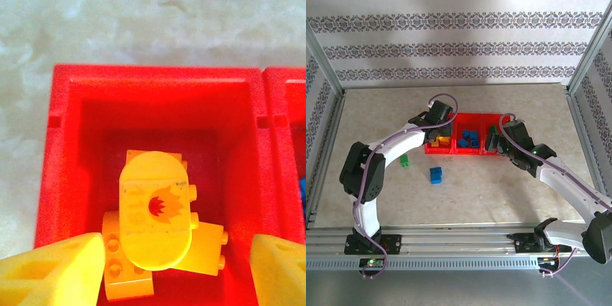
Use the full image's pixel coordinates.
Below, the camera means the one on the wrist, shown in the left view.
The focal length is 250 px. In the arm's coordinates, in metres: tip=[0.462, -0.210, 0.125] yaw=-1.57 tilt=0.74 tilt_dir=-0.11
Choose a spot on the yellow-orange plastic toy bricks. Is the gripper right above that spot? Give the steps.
Yellow-orange plastic toy bricks: at (199, 248)
Spot straight below the gripper: (169, 241)
Gap right in the image ≈ 0.022 m
Gap up in the image ≈ -0.006 m
Image right, in the arm's axes = (cos(yaw), sin(yaw)) = (cos(-1.57), sin(-1.57)) = (0.001, -1.000)
Image up, in the arm's axes = (-sin(yaw), cos(yaw)) = (1.000, 0.001)
Move = gap right * image right + gap up * image up = 0.022 * (0.001, -1.000) + (-0.006) * (1.000, 0.001) = (-0.006, -0.022) m
New position = tip + move = (0.462, -0.210) + (-0.006, -0.022) = (0.456, -0.232) m
Length of the move = sqrt((-0.006)^2 + (-0.022)^2) = 0.023 m
Lined up (within 0.02 m)? 0.023 >= 0.02, so no
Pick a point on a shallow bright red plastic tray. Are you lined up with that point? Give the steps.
Shallow bright red plastic tray: at (156, 71)
Spot straight below the gripper: (169, 241)
Gap right in the image ≈ -0.011 m
Gap up in the image ≈ 0.091 m
Image right, in the arm's axes = (cos(yaw), sin(yaw)) = (cos(-1.57), sin(-1.57)) = (0.001, -1.000)
Image up, in the arm's axes = (-sin(yaw), cos(yaw)) = (1.000, 0.001)
Move = gap right * image right + gap up * image up = -0.011 * (0.001, -1.000) + 0.091 * (1.000, 0.001) = (0.091, 0.011) m
New position = tip + move = (0.462, -0.210) + (0.091, 0.011) = (0.553, -0.199) m
Length of the move = sqrt(0.091^2 + 0.011^2) = 0.092 m
Lined up (within 0.02 m)? 0.092 >= 0.02, so no
